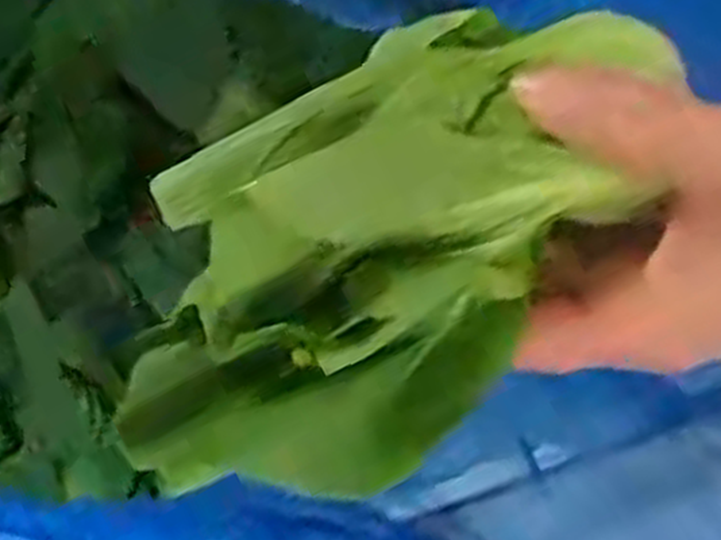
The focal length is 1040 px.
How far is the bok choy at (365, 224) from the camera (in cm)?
24.4
